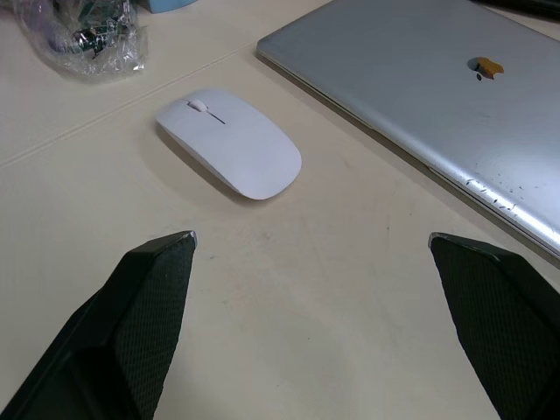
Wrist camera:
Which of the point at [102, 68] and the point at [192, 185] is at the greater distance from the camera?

The point at [102, 68]

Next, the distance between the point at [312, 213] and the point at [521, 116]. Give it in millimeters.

Roughly 184 millimetres

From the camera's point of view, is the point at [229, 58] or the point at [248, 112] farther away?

The point at [229, 58]

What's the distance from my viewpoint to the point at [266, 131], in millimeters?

Roughly 235 millimetres

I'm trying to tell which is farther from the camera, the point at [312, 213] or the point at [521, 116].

The point at [521, 116]

